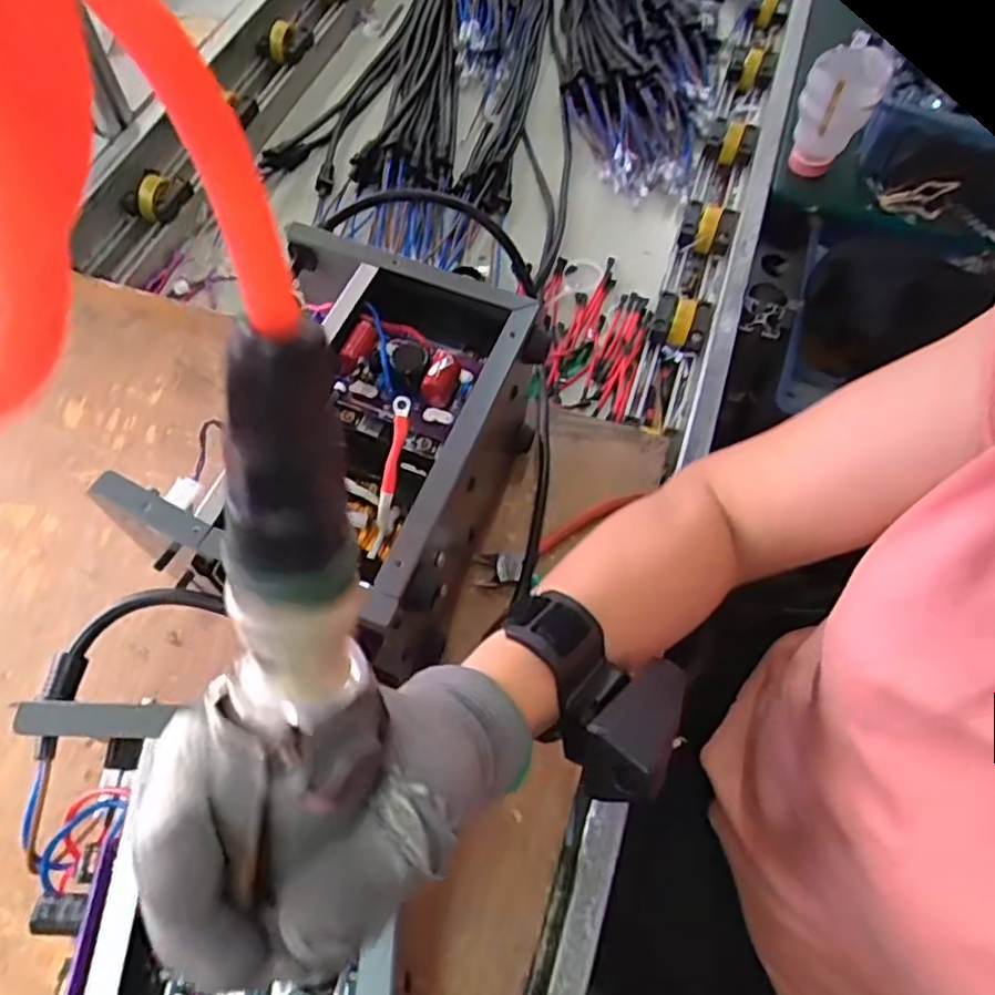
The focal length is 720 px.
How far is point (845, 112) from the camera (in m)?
0.63
